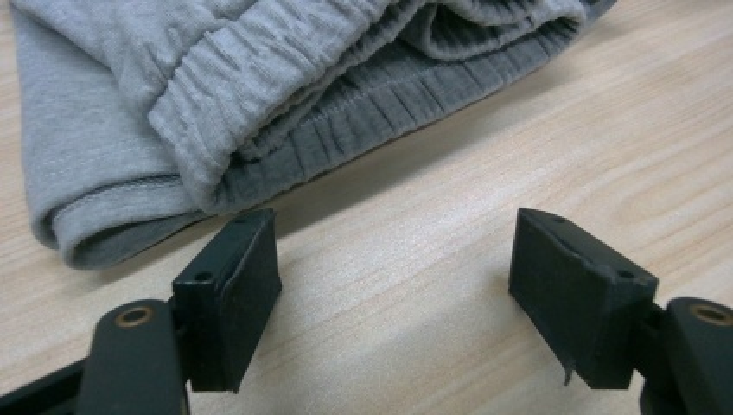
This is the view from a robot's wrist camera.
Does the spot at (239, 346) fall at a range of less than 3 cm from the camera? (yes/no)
no

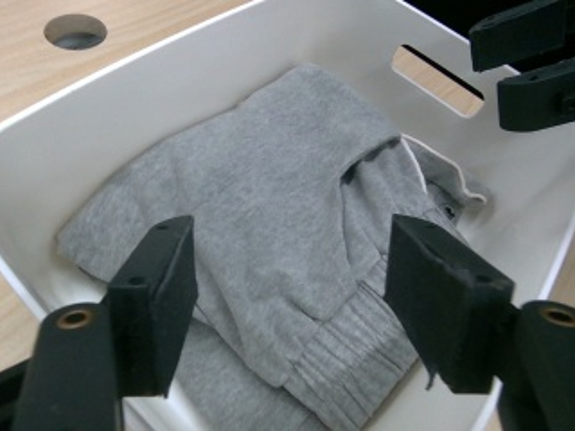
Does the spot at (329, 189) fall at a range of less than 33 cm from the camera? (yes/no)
yes

